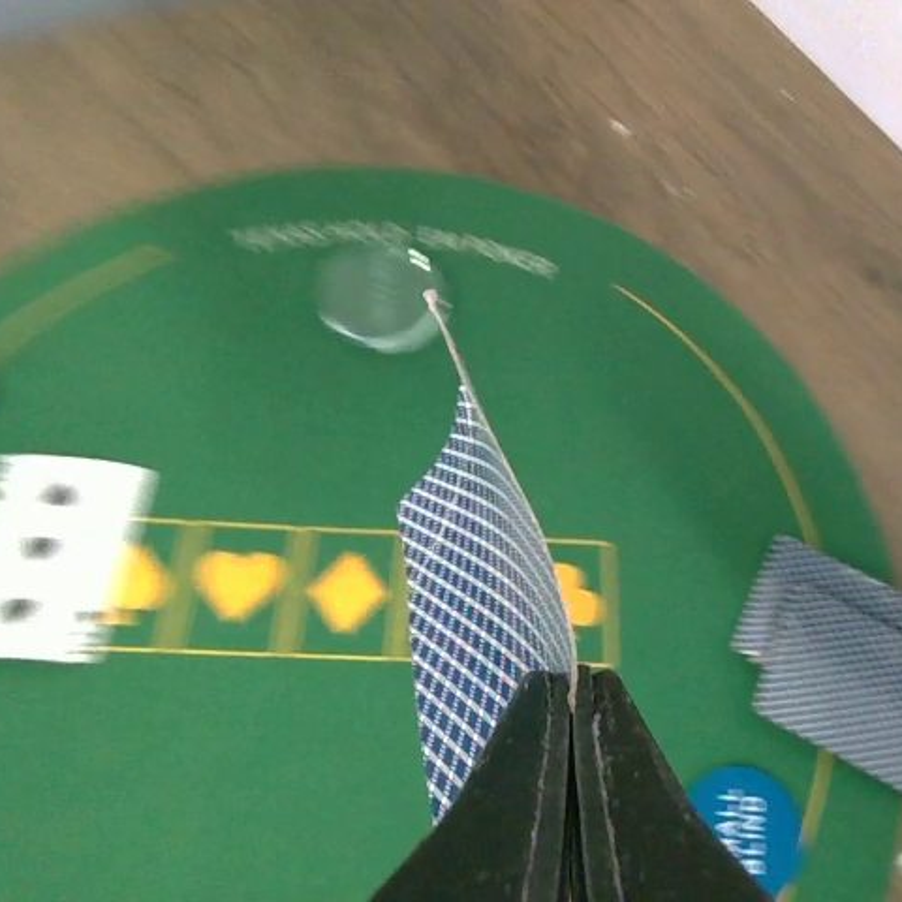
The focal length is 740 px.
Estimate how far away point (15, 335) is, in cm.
34.6
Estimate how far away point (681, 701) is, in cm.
30.7
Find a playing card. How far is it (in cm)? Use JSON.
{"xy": [855, 686], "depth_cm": 31.1}
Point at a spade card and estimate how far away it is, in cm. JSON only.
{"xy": [55, 521], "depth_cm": 30.9}
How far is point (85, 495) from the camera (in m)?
0.316
